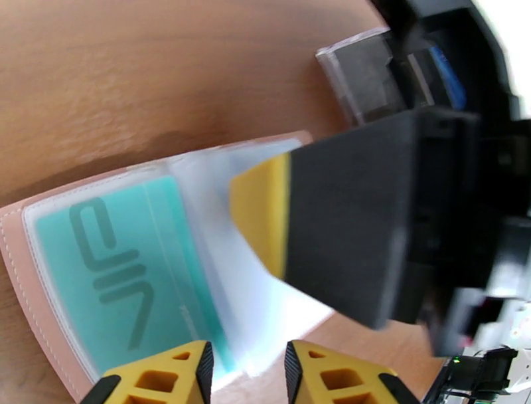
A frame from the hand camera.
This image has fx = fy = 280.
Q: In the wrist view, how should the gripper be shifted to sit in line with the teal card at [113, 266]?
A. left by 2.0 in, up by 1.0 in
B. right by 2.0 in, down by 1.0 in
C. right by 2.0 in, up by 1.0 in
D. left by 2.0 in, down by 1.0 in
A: A
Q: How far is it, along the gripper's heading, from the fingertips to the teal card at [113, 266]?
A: 0.4 in.
